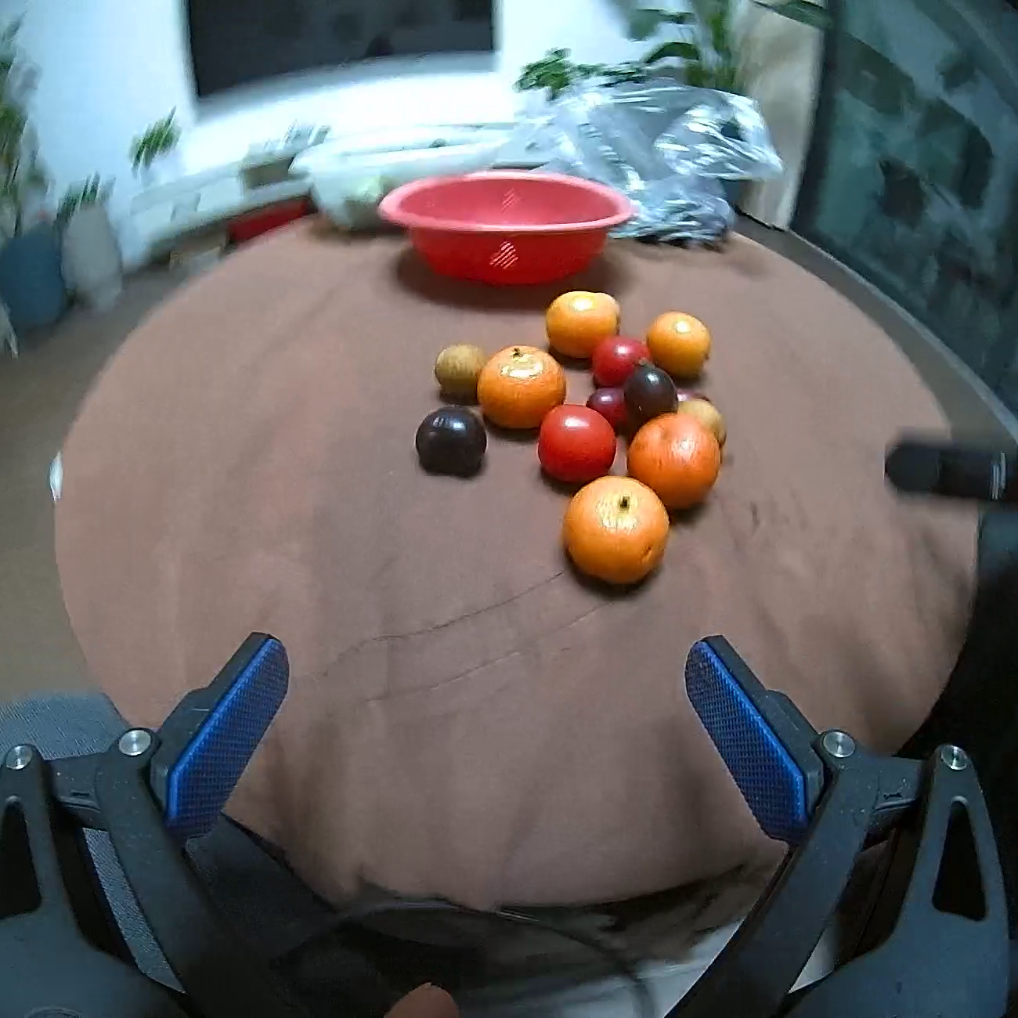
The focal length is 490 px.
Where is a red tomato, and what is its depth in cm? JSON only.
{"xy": [577, 447], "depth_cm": 18.6}
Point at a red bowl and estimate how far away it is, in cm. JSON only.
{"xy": [542, 214], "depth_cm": 38.6}
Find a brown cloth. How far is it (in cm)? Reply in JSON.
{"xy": [485, 730], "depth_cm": 13.7}
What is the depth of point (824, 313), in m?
0.330
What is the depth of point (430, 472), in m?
0.207
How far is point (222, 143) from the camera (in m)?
1.456
